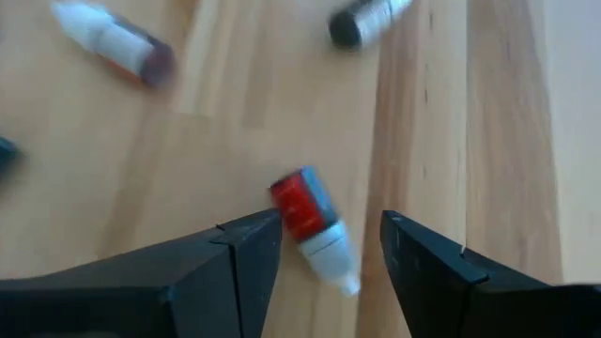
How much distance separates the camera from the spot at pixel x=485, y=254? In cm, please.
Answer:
approx. 12.8 cm
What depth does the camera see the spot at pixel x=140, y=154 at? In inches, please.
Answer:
approx. 4.8 in
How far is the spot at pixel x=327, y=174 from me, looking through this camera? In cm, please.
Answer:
approx. 12.9 cm
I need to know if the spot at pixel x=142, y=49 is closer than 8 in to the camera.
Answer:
yes
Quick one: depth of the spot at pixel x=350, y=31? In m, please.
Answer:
approx. 0.132 m
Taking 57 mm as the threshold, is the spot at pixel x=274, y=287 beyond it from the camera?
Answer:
yes
